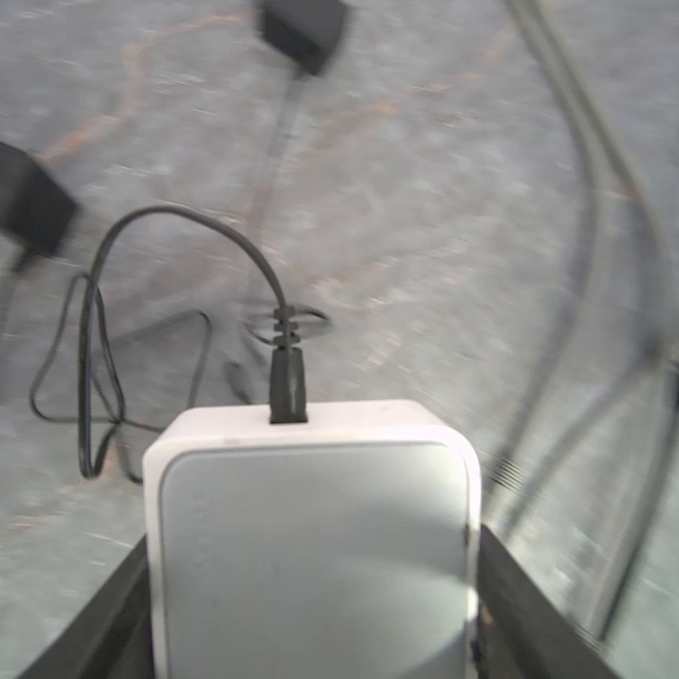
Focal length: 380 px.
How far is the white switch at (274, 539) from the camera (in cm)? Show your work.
Physical size ≈ 7.0 cm
Endpoints: (146, 539), (479, 539)
Size in pixels = 479 - 146 = 333 px
Depth = focal length · physical size / size in pixels = 380 · 7.0 / 333 = 8.0 cm
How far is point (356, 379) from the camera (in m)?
0.231
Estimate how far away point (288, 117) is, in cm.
24.9
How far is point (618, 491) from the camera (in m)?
0.239
